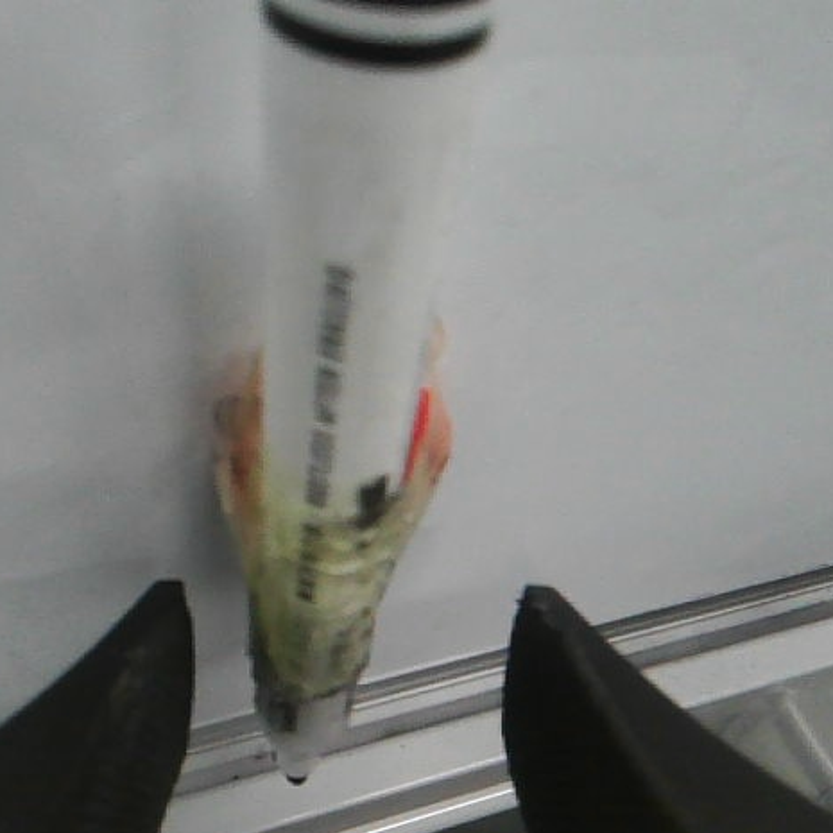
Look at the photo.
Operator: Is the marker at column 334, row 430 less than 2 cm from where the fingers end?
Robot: No.
